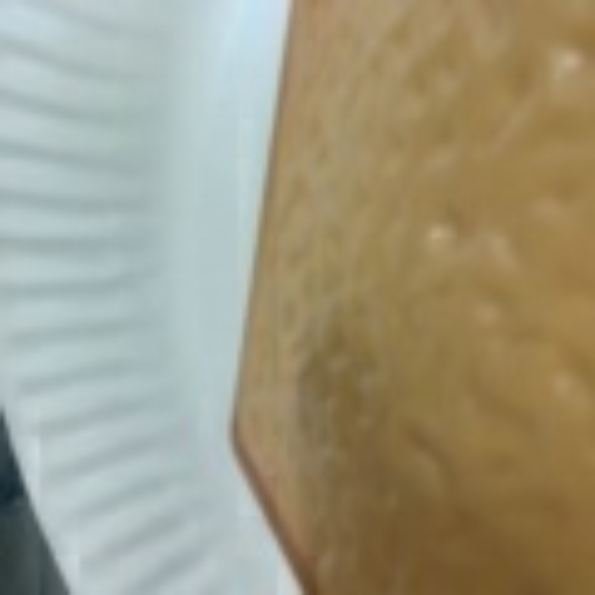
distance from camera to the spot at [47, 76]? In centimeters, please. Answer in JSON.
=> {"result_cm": 13.1}
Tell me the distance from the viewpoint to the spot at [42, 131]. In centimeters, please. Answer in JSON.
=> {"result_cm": 13.4}
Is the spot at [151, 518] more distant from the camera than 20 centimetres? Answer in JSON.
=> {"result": false}
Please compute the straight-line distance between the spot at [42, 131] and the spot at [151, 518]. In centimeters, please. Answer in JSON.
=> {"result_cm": 7.3}
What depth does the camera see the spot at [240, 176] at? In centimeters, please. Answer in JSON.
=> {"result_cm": 13.4}
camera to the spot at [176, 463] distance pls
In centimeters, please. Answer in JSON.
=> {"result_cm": 14.3}
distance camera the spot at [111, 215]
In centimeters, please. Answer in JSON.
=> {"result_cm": 13.8}
